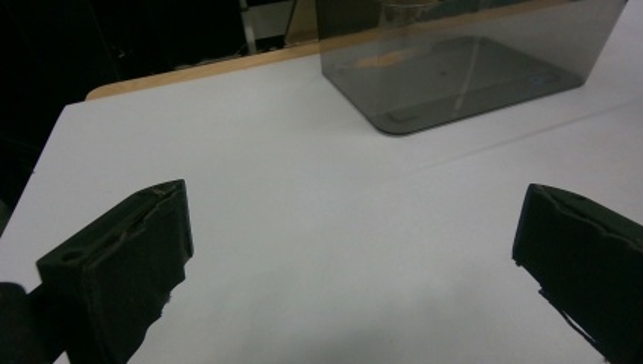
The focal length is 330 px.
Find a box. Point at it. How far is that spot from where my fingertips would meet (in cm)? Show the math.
Where the fingertips would meet: pixel (349, 204), depth ≈ 11.4 cm
Box: pixel (431, 62), depth ≈ 23.6 cm
Ahead = object depth - fingertip depth = 23.6 - 11.4 = 12.2 cm
Right of the fingertips ≈ 6.9 cm
Down from the fingertips ≈ -9.3 cm
Distance = √(ahead² + right² + down²) = √(12.2² + 6.9² + (-9.3)²) = 16.8 cm
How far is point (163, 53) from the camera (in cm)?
140.8
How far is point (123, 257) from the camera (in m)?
0.063
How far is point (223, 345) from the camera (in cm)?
15.4
